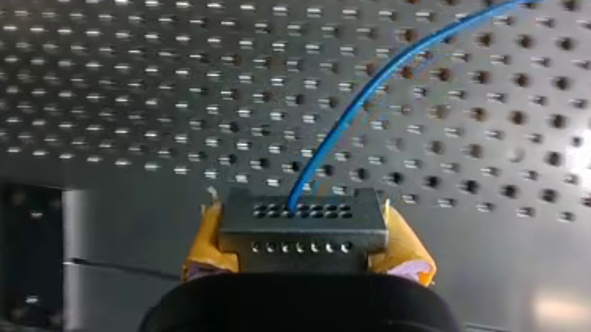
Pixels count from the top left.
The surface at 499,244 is zero centimetres above the tabletop.
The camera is twenty-seven centimetres above the tabletop.
